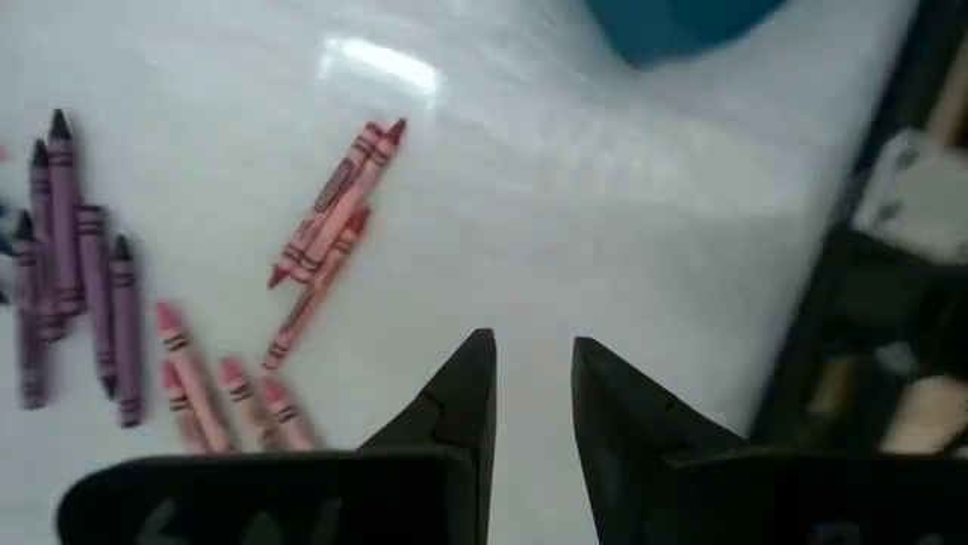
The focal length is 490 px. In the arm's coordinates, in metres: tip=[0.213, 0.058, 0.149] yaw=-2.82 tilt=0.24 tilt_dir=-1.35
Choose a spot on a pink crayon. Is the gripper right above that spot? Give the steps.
Pink crayon: at (365, 143)
Where the gripper would land: (501, 278)
Gap right in the image: about -0.065 m
Gap up in the image: about 0.064 m
Image right, in the arm's axes = (cos(yaw), sin(yaw)) = (cos(-2.82), sin(-2.82)) = (-0.949, -0.316)
Image up, in the arm's axes = (-sin(yaw), cos(yaw)) = (0.316, -0.949)
Move = gap right * image right + gap up * image up = -0.065 * (-0.949, -0.316) + 0.064 * (0.316, -0.949) = (0.082, -0.040) m
Target = tip + move = (0.213, 0.058) + (0.082, -0.040) = (0.295, 0.018) m
Length of the move = sqrt(0.082^2 + (-0.040)^2) = 0.091 m
Lined up (within 0.02 m)? 0.091 >= 0.02, so no
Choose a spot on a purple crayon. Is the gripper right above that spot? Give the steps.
Purple crayon: at (93, 242)
Where the gripper would land: (501, 278)
Gap right in the image: about -0.187 m
Gap up in the image: about 0.017 m
Image right, in the arm's axes = (cos(yaw), sin(yaw)) = (cos(-2.82), sin(-2.82)) = (-0.949, -0.316)
Image up, in the arm's axes = (-sin(yaw), cos(yaw)) = (0.316, -0.949)
Move = gap right * image right + gap up * image up = -0.187 * (-0.949, -0.316) + 0.017 * (0.316, -0.949) = (0.183, 0.043) m
Target = tip + move = (0.213, 0.058) + (0.183, 0.043) = (0.396, 0.101) m
Length of the move = sqrt(0.183^2 + 0.043^2) = 0.188 m
Lined up (within 0.02 m)? 0.188 >= 0.02, so no
